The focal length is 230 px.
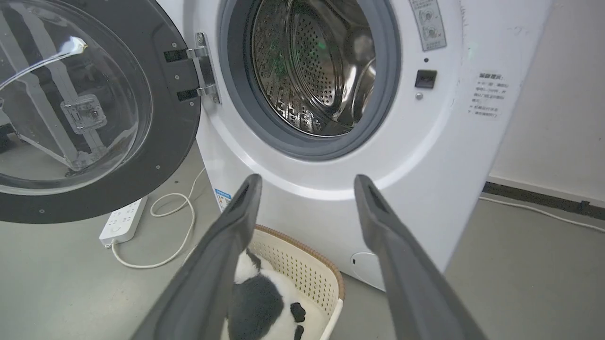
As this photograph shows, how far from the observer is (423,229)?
0.372 metres

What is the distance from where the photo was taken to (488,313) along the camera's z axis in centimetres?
48.2

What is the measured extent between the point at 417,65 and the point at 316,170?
0.245m

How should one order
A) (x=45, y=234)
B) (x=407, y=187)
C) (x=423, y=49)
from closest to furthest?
(x=423, y=49), (x=407, y=187), (x=45, y=234)

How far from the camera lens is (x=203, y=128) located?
561 millimetres

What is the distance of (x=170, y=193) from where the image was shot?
3.028 ft

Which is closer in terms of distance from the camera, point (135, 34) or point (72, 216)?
point (135, 34)

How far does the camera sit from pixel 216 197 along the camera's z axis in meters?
0.700

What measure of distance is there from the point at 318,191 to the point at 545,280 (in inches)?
23.60

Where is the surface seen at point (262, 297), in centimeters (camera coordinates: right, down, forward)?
(-7.3, 24.0, 42.2)

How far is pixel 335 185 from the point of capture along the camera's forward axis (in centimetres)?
44.5

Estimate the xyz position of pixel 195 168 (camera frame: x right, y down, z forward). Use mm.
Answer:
(-500, 8, 1082)

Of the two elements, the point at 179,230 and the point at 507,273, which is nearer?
the point at 507,273

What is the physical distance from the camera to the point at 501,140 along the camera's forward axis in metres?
0.259

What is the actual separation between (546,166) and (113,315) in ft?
4.084

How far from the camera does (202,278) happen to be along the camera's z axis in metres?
0.063

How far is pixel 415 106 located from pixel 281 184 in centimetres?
31.0

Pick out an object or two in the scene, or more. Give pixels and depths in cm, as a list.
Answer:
- power strip [123,221]: 76.2 cm
